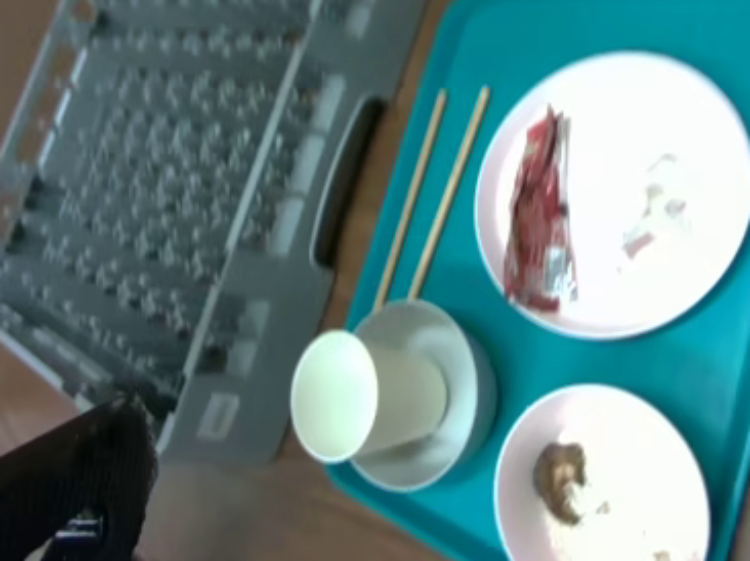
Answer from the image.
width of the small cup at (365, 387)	0.10 meters
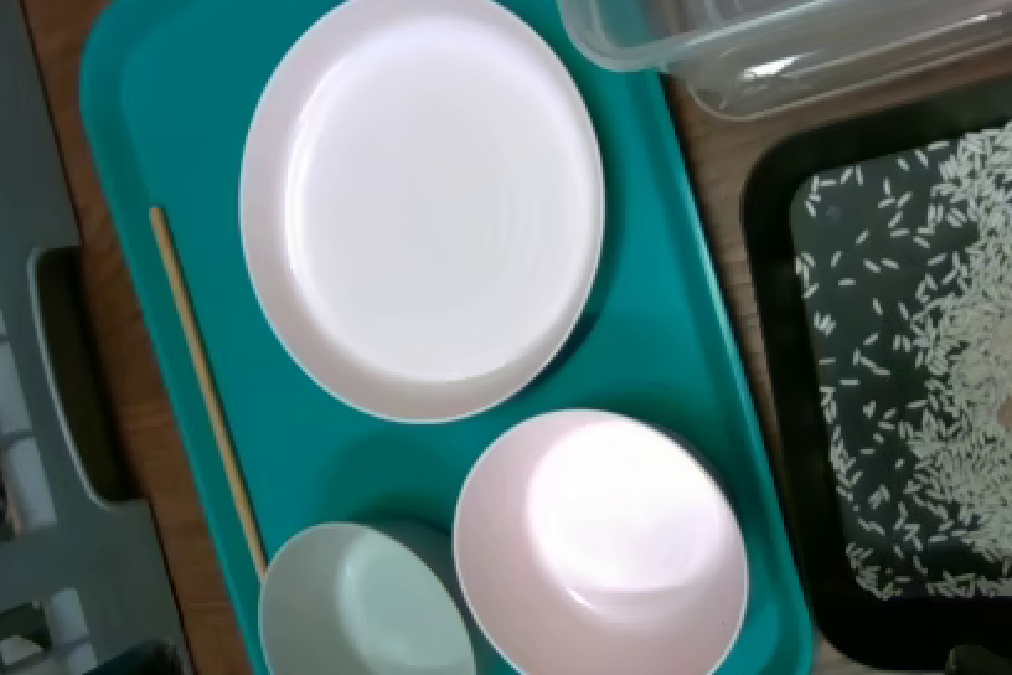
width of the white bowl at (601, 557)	0.13 meters
